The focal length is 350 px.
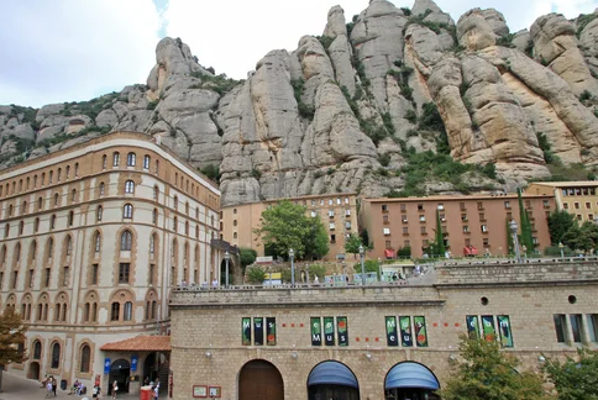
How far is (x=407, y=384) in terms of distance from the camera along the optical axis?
2223cm

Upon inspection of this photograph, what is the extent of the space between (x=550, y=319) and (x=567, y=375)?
20.4 ft

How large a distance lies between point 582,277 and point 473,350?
10.5 metres

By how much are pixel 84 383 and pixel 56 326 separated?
667 cm

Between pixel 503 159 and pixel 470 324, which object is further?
pixel 503 159

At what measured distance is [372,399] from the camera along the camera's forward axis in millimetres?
23613

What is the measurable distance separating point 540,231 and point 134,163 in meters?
65.3

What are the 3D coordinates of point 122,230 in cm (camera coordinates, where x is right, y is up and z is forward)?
(-1704, -297, 3349)

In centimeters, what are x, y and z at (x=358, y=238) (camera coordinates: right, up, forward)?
(1060, -705, 6326)

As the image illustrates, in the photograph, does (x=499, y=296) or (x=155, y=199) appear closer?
(x=499, y=296)

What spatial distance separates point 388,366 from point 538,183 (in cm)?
6088

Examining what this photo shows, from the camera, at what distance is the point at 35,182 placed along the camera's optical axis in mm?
40151

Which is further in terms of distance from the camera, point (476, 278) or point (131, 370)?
point (131, 370)

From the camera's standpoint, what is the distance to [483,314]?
933 inches

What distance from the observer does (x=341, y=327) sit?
25.0 m

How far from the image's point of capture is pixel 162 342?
30.2 meters

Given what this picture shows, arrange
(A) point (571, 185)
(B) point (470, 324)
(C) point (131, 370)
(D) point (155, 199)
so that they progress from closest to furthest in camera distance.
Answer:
(B) point (470, 324) < (C) point (131, 370) < (D) point (155, 199) < (A) point (571, 185)

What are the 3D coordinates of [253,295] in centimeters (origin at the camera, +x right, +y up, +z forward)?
(-347, -735, 2659)

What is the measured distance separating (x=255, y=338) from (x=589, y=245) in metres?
56.8

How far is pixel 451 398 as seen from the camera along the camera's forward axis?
719 inches

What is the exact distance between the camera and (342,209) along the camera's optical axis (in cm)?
7047

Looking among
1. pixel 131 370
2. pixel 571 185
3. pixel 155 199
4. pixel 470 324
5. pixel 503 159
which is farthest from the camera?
pixel 503 159

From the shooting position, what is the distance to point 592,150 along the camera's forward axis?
77418 mm
